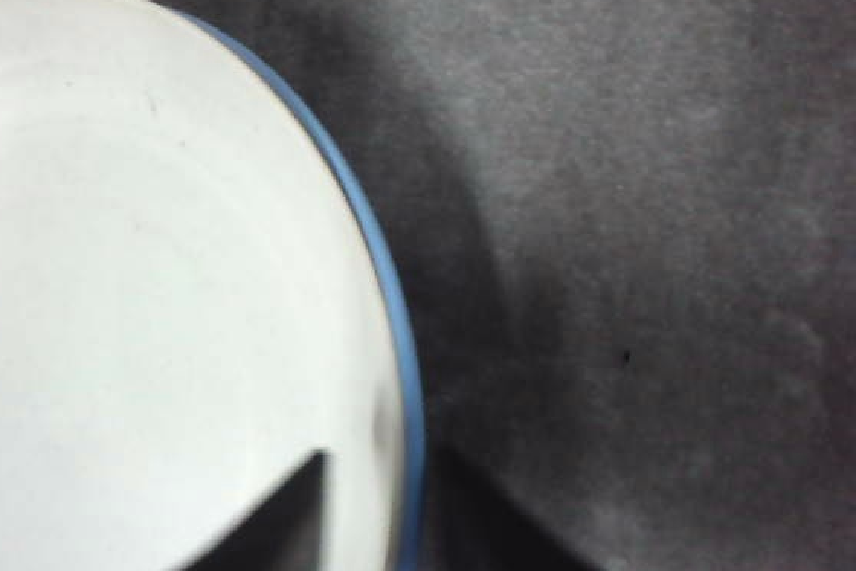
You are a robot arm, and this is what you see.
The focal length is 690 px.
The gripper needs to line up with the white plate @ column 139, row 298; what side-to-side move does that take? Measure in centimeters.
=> 5.7 centimeters left.
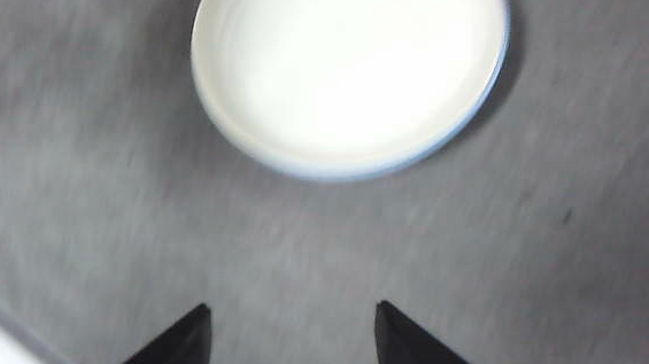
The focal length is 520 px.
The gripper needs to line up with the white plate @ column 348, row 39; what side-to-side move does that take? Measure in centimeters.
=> 4.1 centimeters right.
